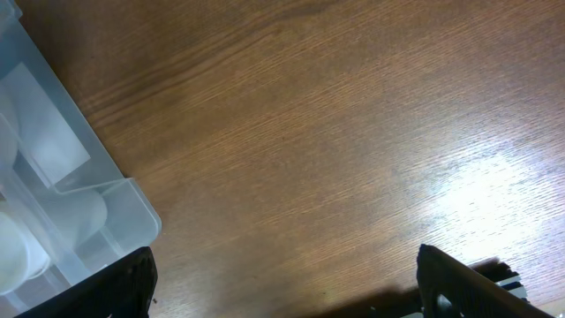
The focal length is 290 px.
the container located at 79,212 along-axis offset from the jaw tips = 6 inches
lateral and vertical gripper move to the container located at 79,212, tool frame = 8 inches left, 4 inches down
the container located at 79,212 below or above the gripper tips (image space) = above
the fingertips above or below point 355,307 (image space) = above
